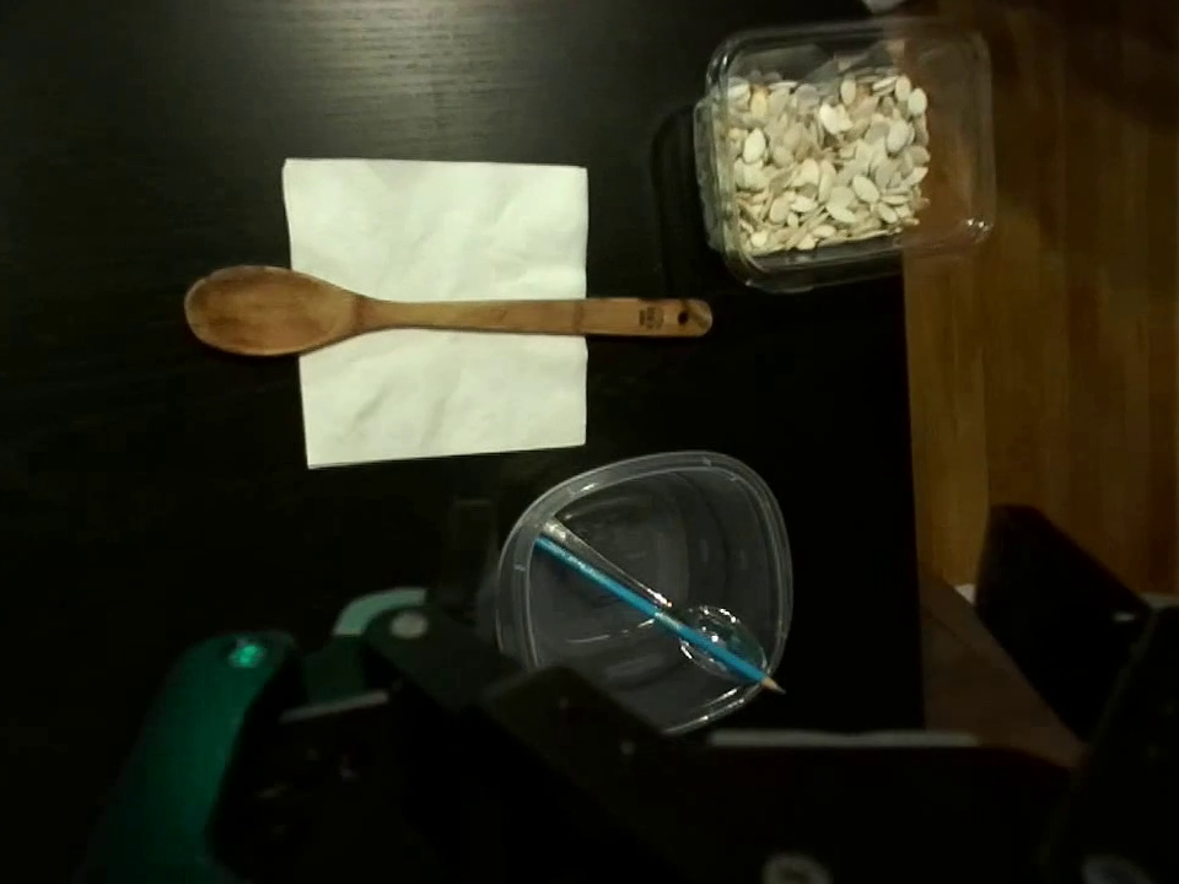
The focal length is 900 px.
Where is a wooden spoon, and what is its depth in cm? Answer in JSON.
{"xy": [267, 311], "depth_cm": 47.5}
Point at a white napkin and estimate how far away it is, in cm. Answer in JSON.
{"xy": [419, 231], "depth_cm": 49.9}
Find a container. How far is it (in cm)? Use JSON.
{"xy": [676, 513], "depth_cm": 55.6}
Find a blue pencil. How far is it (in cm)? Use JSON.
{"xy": [622, 593], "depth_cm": 52.7}
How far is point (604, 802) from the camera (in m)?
0.08
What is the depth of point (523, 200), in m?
0.52
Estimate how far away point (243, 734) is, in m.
0.09
